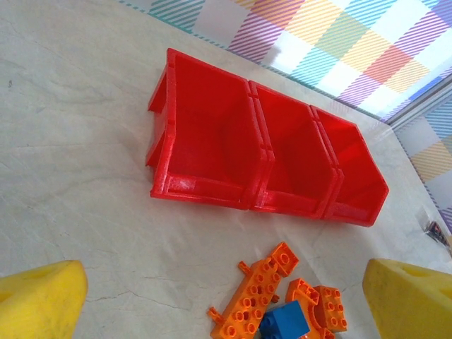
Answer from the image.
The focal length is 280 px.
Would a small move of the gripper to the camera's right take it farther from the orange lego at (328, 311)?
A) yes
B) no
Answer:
B
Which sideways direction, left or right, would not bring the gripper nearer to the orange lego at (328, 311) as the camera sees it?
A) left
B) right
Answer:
A
